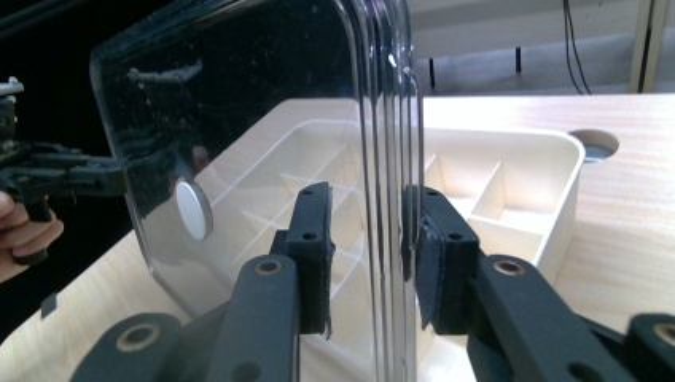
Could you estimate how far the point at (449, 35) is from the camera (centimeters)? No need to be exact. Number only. 153
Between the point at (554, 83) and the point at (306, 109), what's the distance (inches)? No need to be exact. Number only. 69
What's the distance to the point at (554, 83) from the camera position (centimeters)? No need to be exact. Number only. 151
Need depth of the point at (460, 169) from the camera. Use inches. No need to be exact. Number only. 12
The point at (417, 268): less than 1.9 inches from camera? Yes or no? no
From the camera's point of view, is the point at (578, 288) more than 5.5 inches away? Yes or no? yes
